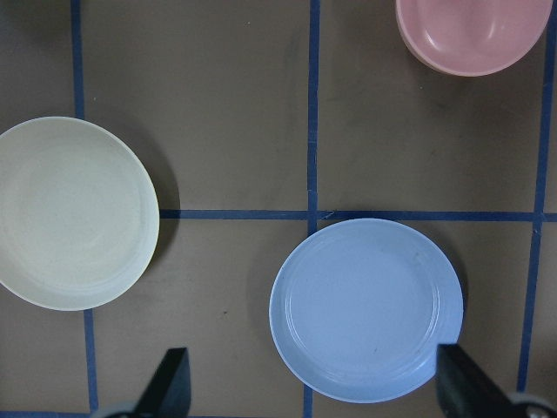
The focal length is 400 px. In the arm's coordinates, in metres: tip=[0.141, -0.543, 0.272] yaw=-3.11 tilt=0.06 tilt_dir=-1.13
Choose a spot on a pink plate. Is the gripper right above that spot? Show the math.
Pink plate: pixel (468, 38)
Where the gripper would land: (298, 250)
Gap right in the picture: about 0.172 m
Gap up in the picture: about 0.207 m
Picture right, in the arm's axes = (cos(yaw), sin(yaw)) = (cos(-3.11), sin(-3.11)) = (-1.000, -0.032)
Picture up, in the arm's axes = (-sin(yaw), cos(yaw)) = (0.032, -1.000)
Move = gap right * picture right + gap up * picture up = 0.172 * (-1.000, -0.032) + 0.207 * (0.032, -1.000) = (-0.165, -0.213) m
Goal = tip + move = (0.141, -0.543) + (-0.165, -0.213) = (-0.024, -0.756) m
Length of the move = sqrt((-0.165)^2 + (-0.213)^2) = 0.269 m
Lined up (within 0.02 m)? 0.269 >= 0.02, so no
